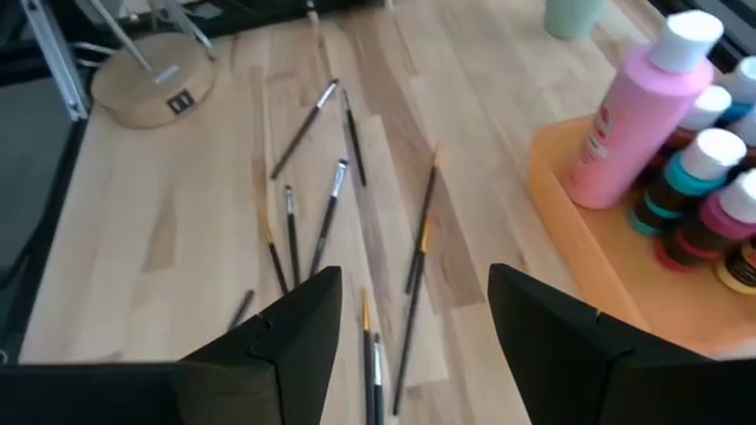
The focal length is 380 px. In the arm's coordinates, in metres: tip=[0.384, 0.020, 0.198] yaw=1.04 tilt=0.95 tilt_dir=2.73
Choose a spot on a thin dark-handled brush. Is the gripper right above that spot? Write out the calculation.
Thin dark-handled brush: pixel (423, 240)
Where the gripper would land: (446, 390)
Gap right in the image ≈ -0.010 m
Gap up in the image ≈ 0.123 m
Image right, in the arm's axes = (cos(yaw), sin(yaw)) = (cos(1.04), sin(1.04)) = (0.506, 0.862)
Image up, in the arm's axes = (-sin(yaw), cos(yaw)) = (-0.862, 0.506)
Move = gap right × image right + gap up × image up = -0.010 × (0.506, 0.862) + 0.123 × (-0.862, 0.506) = (-0.111, 0.054) m
Goal = tip + move = (0.384, 0.020) + (-0.111, 0.054) = (0.273, 0.074) m
Distance to move = √((-0.111)² + 0.054²) = 0.123 m
Lined up (within 0.02 m)? 0.123 ≥ 0.02, so no
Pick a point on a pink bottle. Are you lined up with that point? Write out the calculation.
Pink bottle: pixel (665, 74)
Where the gripper would land: (446, 390)
Gap right in the image ≈ 0.145 m
Gap up in the image ≈ 0.146 m
Image right, in the arm's axes = (cos(yaw), sin(yaw)) = (cos(1.04), sin(1.04)) = (0.506, 0.862)
Image up, in the arm's axes = (-sin(yaw), cos(yaw)) = (-0.862, 0.506)
Move = gap right × image right + gap up × image up = 0.145 × (0.506, 0.862) + 0.146 × (-0.862, 0.506) = (-0.052, 0.199) m
Goal = tip + move = (0.384, 0.020) + (-0.052, 0.199) = (0.332, 0.219) m
Distance to move = √((-0.052)² + 0.199²) = 0.206 m
Lined up (within 0.02 m)? 0.206 ≥ 0.02, so no
